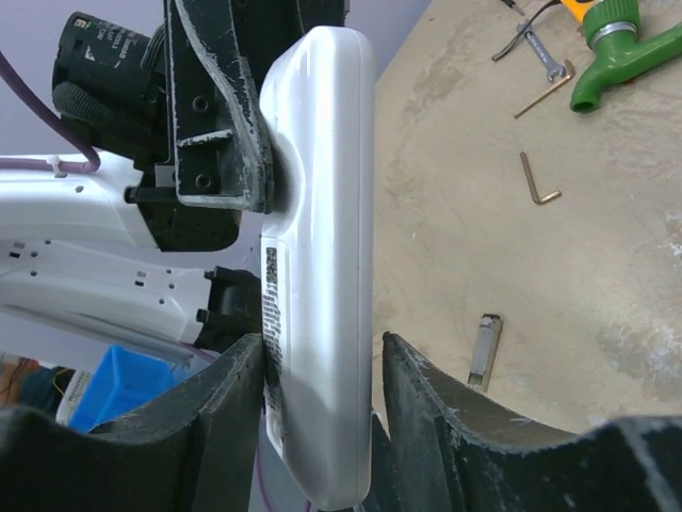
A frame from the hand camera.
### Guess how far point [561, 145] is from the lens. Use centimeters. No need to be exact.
Point [561, 145] lies at roughly 39cm from the camera.

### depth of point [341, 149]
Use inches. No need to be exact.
The camera sees point [341, 149] at a depth of 4in.

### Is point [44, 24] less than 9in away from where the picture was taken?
No

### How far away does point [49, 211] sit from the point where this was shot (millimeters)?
From where the picture was taken, point [49, 211] is about 316mm away.

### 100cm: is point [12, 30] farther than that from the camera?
No

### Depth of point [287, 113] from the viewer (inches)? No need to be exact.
The distance from the camera to point [287, 113] is 5in.

